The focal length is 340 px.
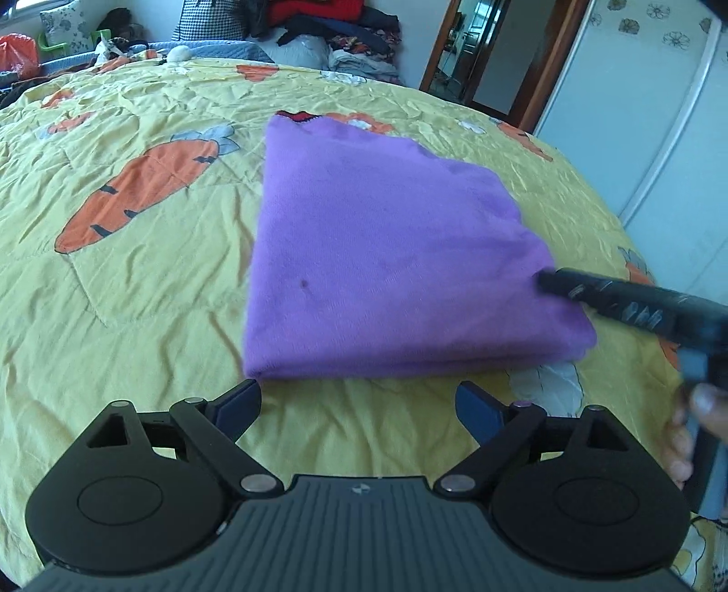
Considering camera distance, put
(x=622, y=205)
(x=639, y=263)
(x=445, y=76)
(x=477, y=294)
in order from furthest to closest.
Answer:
(x=445, y=76) > (x=622, y=205) > (x=639, y=263) > (x=477, y=294)

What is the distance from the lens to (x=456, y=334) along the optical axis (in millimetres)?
195

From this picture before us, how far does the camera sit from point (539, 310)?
0.225 metres

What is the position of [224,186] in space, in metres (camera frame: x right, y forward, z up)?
(-0.118, 0.265, 0.104)

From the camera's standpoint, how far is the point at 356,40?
1539 mm

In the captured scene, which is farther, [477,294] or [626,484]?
[477,294]

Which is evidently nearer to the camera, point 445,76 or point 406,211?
point 406,211

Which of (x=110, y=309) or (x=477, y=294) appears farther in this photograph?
(x=477, y=294)

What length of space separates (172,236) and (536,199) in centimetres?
43.3

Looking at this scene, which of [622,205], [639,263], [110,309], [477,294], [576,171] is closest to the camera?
[110,309]

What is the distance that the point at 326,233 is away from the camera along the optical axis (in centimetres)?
21.2

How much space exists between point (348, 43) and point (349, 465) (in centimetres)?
213.4

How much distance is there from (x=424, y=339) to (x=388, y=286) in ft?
0.131

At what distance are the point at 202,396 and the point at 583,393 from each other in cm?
25.2

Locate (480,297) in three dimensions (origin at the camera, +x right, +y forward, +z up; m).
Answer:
(0.081, 0.220, 0.006)

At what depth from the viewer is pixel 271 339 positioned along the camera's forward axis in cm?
16.3

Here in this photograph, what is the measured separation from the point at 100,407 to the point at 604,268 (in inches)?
19.24

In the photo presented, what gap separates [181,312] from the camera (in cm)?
17.9

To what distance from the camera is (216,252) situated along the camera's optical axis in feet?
0.704

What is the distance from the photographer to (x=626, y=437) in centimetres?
6.5

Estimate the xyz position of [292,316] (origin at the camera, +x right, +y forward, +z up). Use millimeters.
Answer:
(-35, 174, -5)

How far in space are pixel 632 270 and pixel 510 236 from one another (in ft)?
0.899

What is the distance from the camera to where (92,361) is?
14.4 cm
